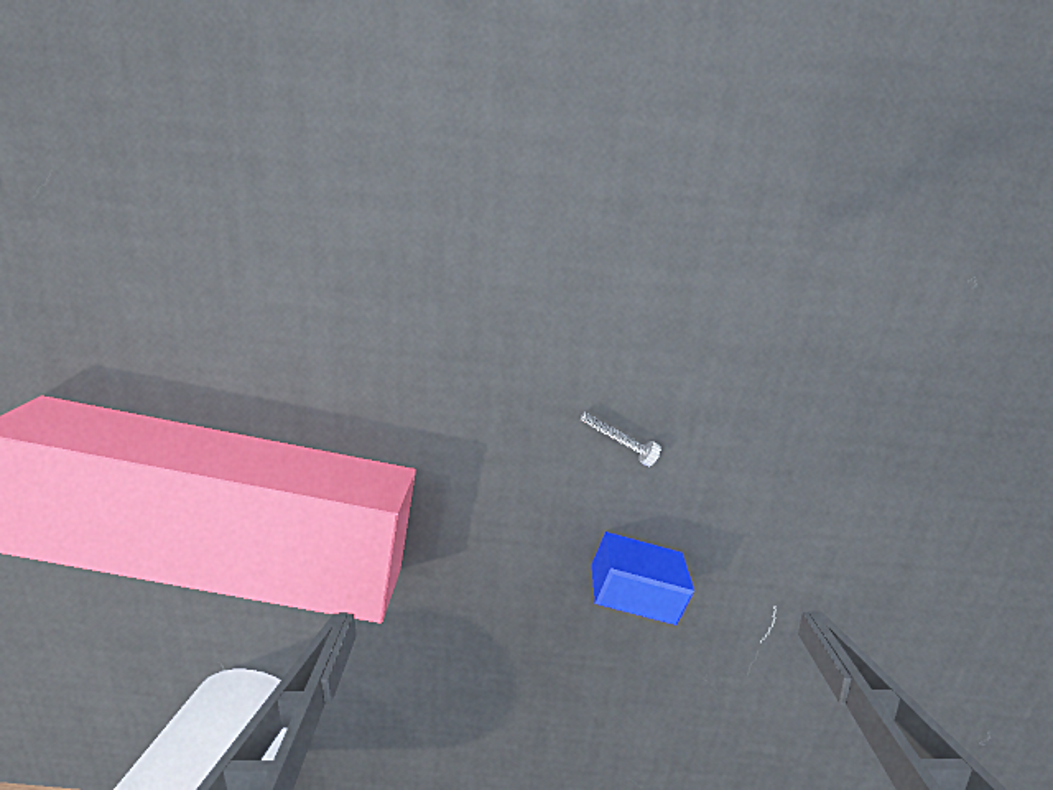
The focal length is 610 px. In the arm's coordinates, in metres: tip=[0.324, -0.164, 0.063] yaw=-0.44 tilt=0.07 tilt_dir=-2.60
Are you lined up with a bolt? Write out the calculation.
Bolt: pixel (644, 450)
Where the gripper would land: (563, 381)
Offset right in the image ~ 0.032 m
Offset up in the image ~ -0.026 m
Image right, in the arm's axes = (cos(yaw), sin(yaw)) = (cos(-0.44), sin(-0.44)) = (0.905, -0.426)
Image up, in the arm's axes = (-sin(yaw), cos(yaw)) = (0.426, 0.905)
Move = offset right * image right + offset up * image up = 0.032 * (0.905, -0.426) + (-0.026) * (0.426, 0.905) = (0.018, -0.037) m
Target = tip + move = (0.324, -0.164) + (0.018, -0.037) = (0.342, -0.201) m
Distance to move = sqrt(0.018**2 + (-0.037)**2) = 0.041 m
Lined up (within 0.02 m)? 0.041 >= 0.02, so no
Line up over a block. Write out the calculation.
Block: pixel (640, 578)
Where the gripper would land: (563, 381)
Offset right in the image ~ 0.031 m
Offset up in the image ~ -0.071 m
Image right, in the arm's axes = (cos(yaw), sin(yaw)) = (cos(-0.44), sin(-0.44)) = (0.905, -0.426)
Image up, in the arm's axes = (-sin(yaw), cos(yaw)) = (0.426, 0.905)
Move = offset right * image right + offset up * image up = 0.031 * (0.905, -0.426) + (-0.071) * (0.426, 0.905) = (-0.002, -0.077) m
Target = tip + move = (0.324, -0.164) + (-0.002, -0.077) = (0.322, -0.241) m
Distance to move = sqrt((-0.002)**2 + (-0.077)**2) = 0.077 m
Lined up before the move (within 0.02 m)? 0.077 >= 0.02, so no
